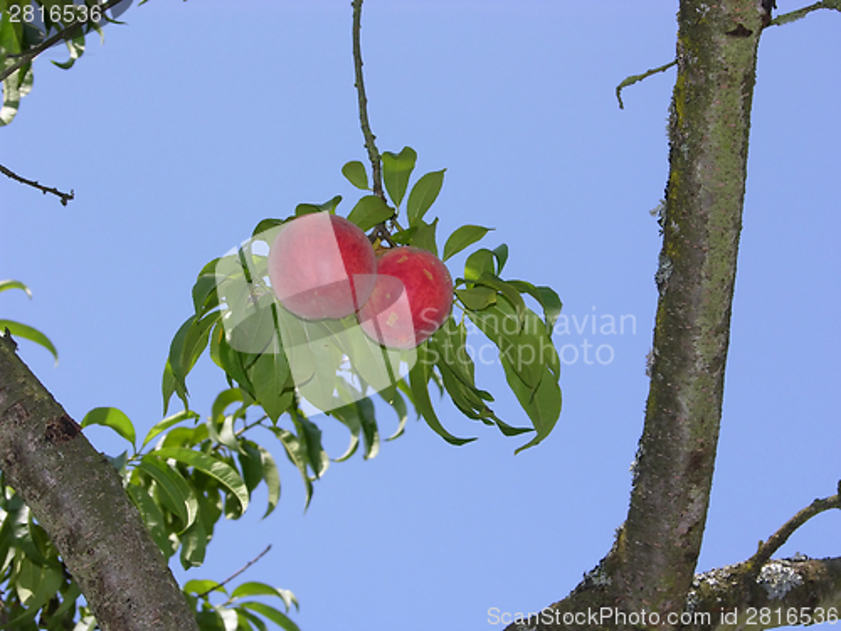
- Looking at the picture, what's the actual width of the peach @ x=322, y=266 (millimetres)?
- Approximately 66 mm.
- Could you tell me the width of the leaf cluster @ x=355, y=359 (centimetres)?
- I'd estimate 24.1 cm.
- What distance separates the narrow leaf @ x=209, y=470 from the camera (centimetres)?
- Approximately 93.8 cm.
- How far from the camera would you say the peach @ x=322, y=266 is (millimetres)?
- Somewhere near 631 mm.
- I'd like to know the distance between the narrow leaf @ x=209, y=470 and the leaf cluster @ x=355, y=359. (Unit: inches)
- About 12.1 in.
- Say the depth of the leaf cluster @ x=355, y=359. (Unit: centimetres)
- About 69.1 cm from the camera.
